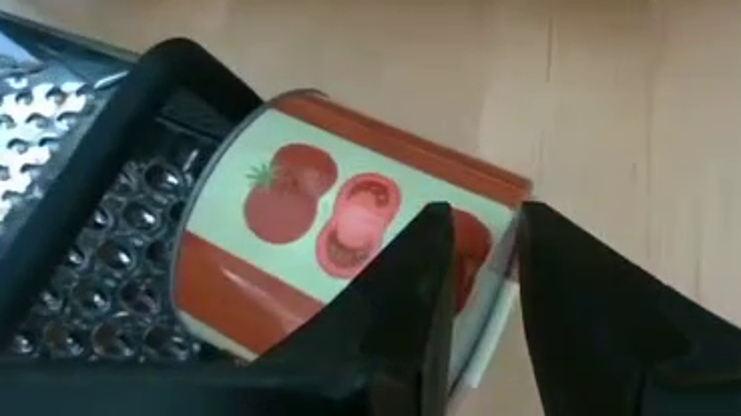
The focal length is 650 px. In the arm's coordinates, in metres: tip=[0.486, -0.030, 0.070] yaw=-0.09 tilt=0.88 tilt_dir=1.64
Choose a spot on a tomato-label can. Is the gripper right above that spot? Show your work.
Tomato-label can: at (316, 228)
Going straight down, the gripper lands at: (482, 227)
Offset right in the picture ≈ -0.029 m
Offset up in the picture ≈ 0.002 m
Picture right, in the arm's axes = (cos(yaw), sin(yaw)) = (cos(-0.09), sin(-0.09)) = (0.996, -0.090)
Picture up, in the arm's axes = (-sin(yaw), cos(yaw)) = (0.090, 0.996)
Move = offset right * picture right + offset up * picture up = -0.029 * (0.996, -0.090) + 0.002 * (0.090, 0.996) = (-0.029, 0.005) m
Goal = tip + move = (0.486, -0.030) + (-0.029, 0.005) = (0.457, -0.025) m
Distance to move = sqrt((-0.029)^2 + 0.005^2) = 0.029 m
Lined up (within 0.02 m)? 0.029 >= 0.02, so no
